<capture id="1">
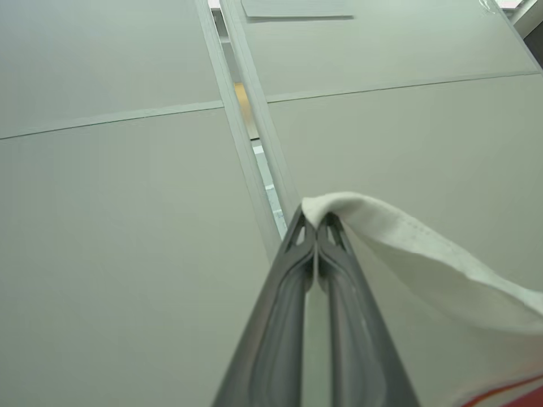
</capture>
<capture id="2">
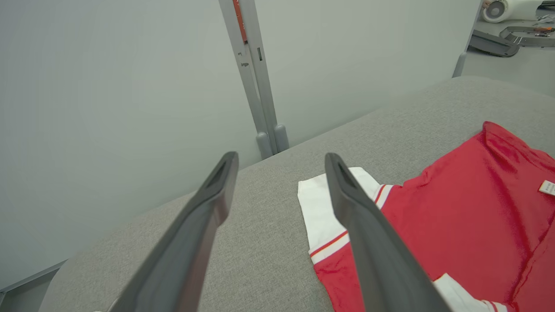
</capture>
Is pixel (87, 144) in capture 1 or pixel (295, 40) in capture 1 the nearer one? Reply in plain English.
pixel (87, 144) in capture 1
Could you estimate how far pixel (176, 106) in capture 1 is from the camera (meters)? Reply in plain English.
About 0.561 m from the camera.
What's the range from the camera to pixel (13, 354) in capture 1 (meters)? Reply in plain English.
0.409 m from the camera.
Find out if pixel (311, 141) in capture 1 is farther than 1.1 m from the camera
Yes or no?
No
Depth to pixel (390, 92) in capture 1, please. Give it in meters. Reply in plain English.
Pixel (390, 92) in capture 1 sits about 0.629 m away.
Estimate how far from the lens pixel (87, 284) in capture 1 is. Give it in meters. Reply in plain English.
Roughly 0.448 m.
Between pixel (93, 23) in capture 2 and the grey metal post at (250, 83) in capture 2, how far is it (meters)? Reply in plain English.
approx 0.369 m
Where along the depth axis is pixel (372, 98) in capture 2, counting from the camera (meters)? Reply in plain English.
0.868 m, roughly.
